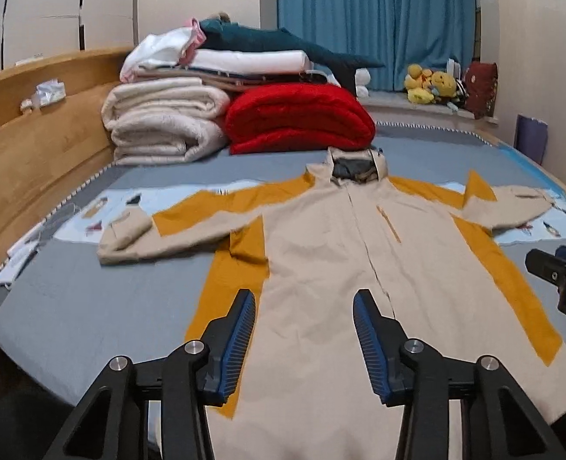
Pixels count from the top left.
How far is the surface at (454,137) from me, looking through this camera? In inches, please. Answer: 47.9
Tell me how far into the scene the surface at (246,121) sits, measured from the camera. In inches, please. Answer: 37.2
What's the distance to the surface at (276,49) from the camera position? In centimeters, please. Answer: 97.1
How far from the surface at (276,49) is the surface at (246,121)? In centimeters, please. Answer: 38.8
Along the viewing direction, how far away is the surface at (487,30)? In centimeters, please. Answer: 102.8
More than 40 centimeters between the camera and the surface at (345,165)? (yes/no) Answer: yes
